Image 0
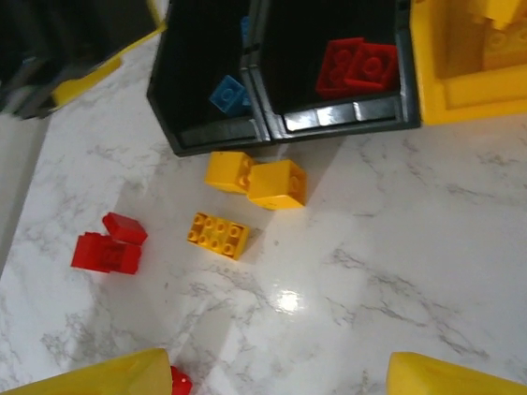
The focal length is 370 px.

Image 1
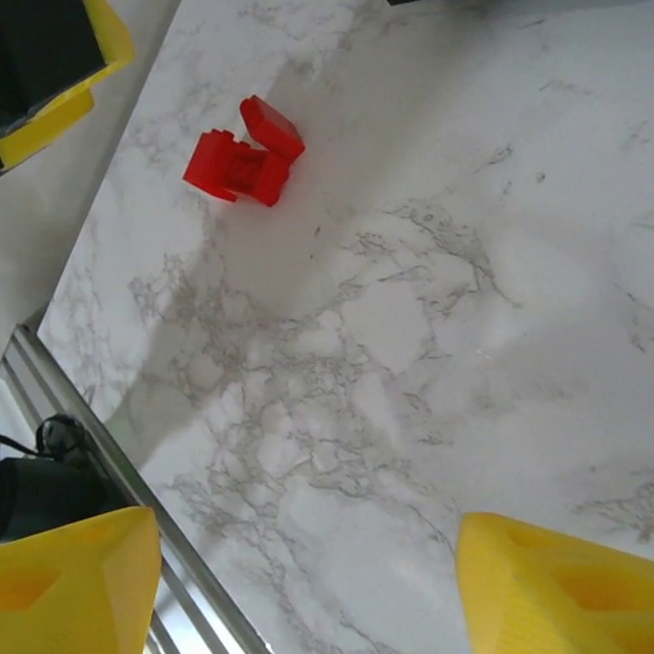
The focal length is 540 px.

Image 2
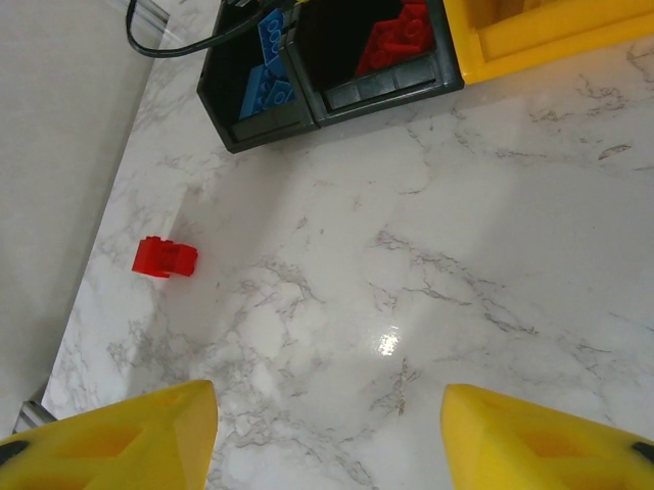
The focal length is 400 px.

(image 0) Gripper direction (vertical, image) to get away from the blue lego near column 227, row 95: down.
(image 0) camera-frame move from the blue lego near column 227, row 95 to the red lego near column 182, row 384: 3 cm left, 27 cm down and 5 cm back
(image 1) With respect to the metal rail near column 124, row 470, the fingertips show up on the right side of the frame.
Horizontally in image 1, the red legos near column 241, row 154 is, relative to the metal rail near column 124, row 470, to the right.
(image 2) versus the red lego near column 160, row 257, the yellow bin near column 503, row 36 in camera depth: closer
